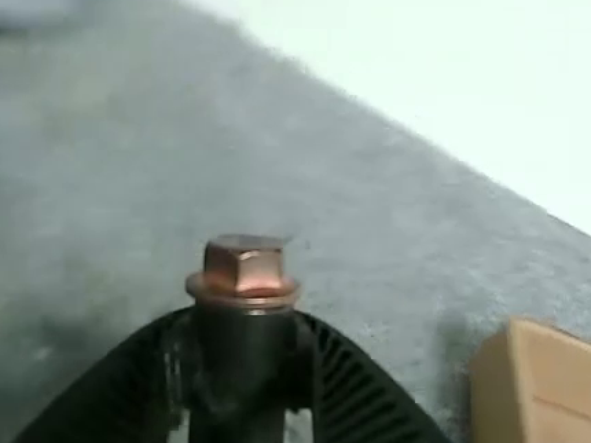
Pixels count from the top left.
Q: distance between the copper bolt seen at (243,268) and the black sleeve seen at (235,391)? 0.8 inches
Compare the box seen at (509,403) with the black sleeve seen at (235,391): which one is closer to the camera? The black sleeve
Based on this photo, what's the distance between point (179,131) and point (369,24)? 7.0 inches
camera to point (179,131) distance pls 14.0 inches
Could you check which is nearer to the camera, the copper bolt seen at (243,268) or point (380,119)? The copper bolt seen at (243,268)
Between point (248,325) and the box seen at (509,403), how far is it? 7.2 inches
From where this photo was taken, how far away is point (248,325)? 4.1 inches
